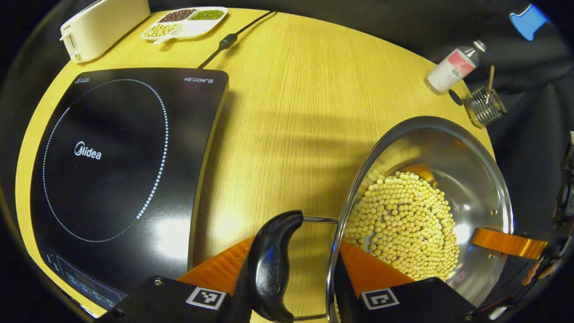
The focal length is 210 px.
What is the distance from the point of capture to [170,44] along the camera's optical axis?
0.254 meters

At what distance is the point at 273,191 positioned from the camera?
210mm

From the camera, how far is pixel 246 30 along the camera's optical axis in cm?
29.5

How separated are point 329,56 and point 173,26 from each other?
307 millimetres

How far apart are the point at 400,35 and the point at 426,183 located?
441 mm

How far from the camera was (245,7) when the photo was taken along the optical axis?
1.083 feet

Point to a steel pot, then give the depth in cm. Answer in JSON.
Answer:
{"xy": [459, 166], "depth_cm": 16.1}

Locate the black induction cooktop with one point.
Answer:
(117,159)

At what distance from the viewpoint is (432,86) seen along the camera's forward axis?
0.345 metres

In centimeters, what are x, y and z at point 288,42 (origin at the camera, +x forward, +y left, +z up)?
(29.9, -0.1, 23.6)

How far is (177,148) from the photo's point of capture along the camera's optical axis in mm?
161

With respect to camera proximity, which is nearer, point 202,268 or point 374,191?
point 202,268

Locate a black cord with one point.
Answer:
[231,39]

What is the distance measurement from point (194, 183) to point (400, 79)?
40.9 centimetres

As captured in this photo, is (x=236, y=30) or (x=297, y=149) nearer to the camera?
(x=297, y=149)

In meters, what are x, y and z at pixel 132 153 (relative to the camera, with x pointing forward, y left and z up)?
(0.149, 0.145, 0.008)

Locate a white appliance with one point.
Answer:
(104, 20)

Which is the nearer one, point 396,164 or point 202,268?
point 202,268

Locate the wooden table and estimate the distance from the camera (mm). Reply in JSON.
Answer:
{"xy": [295, 96], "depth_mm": 257}

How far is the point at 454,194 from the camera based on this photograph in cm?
17.6

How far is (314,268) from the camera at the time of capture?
0.189 meters

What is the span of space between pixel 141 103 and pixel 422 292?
273 mm
